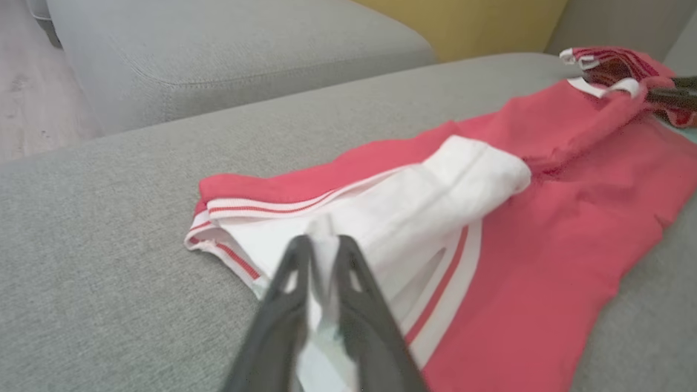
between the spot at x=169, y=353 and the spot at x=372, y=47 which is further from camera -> spot at x=372, y=47
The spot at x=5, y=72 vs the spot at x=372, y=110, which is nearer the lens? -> spot at x=372, y=110
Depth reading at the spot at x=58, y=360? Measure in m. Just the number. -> 0.123
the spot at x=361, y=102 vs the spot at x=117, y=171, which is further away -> spot at x=361, y=102
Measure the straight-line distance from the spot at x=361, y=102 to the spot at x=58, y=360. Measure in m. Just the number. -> 0.292
